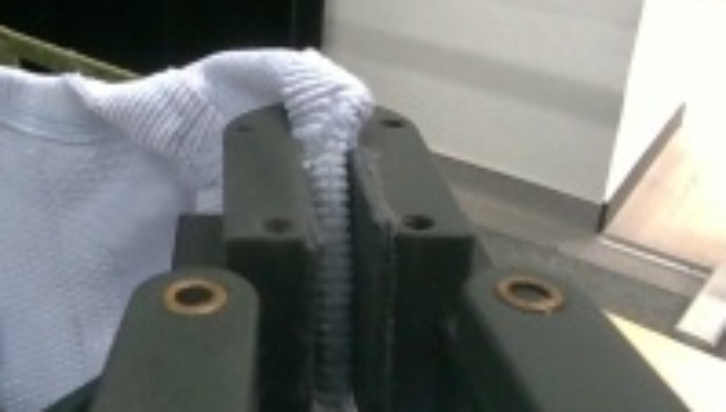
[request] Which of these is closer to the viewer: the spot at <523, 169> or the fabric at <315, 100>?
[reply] Going with the fabric at <315, 100>.
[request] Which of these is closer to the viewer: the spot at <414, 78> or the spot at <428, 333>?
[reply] Going with the spot at <428, 333>.
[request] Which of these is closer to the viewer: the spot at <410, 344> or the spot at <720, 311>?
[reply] Going with the spot at <410, 344>.
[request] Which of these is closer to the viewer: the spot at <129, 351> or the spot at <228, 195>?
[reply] Going with the spot at <129, 351>.
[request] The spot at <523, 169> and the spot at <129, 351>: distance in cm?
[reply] 188.8 cm
